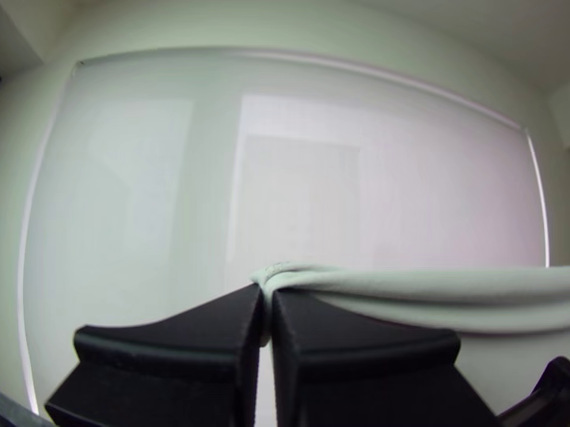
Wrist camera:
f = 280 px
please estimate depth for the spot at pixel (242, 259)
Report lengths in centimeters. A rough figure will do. Estimated at 58 cm.
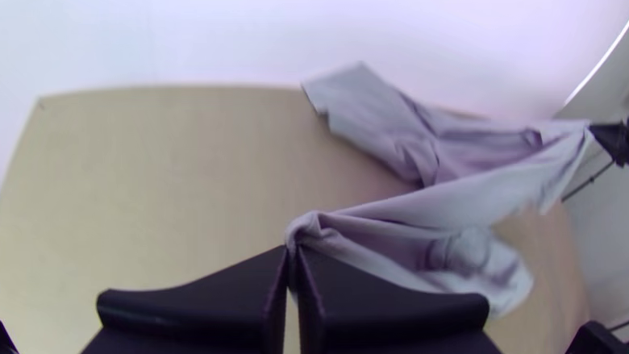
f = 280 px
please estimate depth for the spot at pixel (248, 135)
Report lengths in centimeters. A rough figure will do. Estimated at 36 cm.
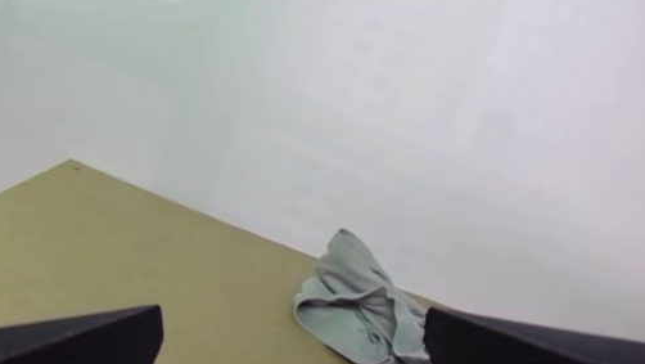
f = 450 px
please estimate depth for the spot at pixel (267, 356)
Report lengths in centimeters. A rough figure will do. Estimated at 33 cm.
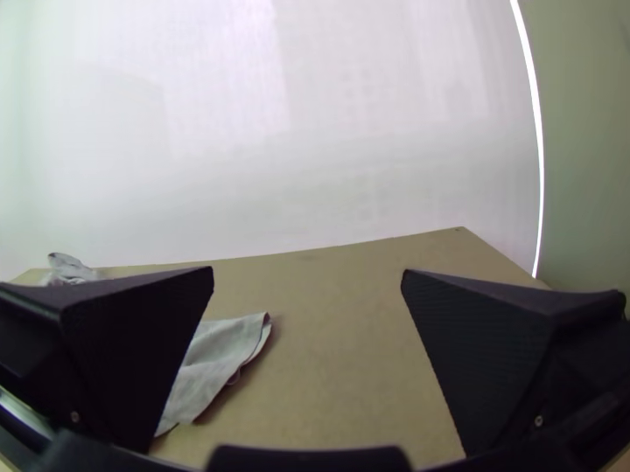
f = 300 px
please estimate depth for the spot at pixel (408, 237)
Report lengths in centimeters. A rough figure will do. Estimated at 56 cm.
